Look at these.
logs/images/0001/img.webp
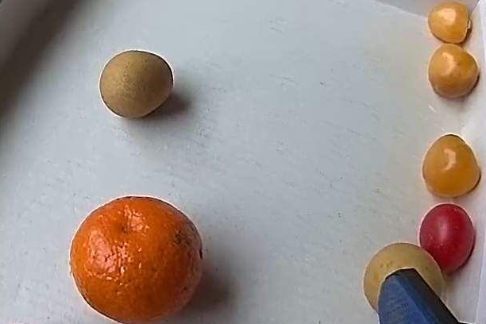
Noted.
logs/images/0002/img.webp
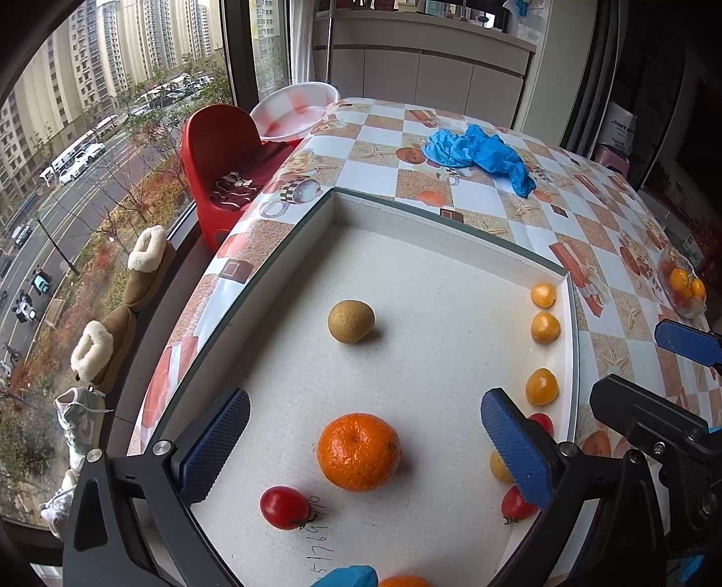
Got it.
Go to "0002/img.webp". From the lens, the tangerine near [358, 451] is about 0.107 metres away.
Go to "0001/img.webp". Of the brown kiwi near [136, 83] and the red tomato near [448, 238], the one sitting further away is the brown kiwi.
